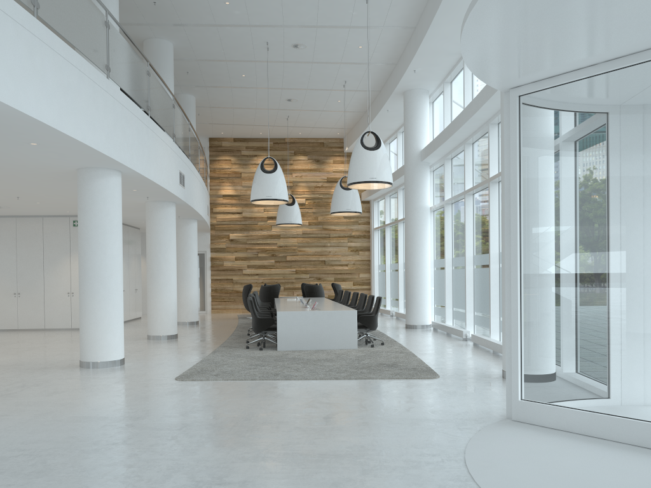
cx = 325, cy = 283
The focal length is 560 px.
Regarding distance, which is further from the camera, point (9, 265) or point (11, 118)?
point (9, 265)

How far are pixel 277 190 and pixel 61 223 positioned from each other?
6.56 m

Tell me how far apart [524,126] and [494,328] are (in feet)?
19.8

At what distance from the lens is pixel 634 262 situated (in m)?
4.52

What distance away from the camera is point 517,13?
3751 millimetres

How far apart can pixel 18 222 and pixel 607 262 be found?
14922 millimetres

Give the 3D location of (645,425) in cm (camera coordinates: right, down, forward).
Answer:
(252, 112, 444)

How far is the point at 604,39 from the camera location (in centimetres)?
419

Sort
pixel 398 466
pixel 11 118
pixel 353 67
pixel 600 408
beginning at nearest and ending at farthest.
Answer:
1. pixel 398 466
2. pixel 600 408
3. pixel 11 118
4. pixel 353 67

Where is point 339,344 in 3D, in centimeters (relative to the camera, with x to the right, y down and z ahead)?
(27, 115, 1054)

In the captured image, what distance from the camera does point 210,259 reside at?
21494 millimetres

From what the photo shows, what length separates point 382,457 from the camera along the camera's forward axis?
431cm

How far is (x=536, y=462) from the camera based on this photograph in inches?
163

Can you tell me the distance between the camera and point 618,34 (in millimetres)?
4107

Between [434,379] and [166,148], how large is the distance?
6.87m

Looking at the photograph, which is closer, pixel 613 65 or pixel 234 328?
pixel 613 65

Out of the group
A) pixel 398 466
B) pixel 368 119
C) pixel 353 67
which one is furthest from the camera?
pixel 368 119

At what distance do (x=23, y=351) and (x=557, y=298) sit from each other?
993 cm

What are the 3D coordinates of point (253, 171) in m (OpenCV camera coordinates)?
(-2.76, -4.28, 21.56)

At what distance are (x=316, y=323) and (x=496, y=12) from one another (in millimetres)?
7337

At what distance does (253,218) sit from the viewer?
21561 mm

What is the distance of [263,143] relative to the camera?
21.6m
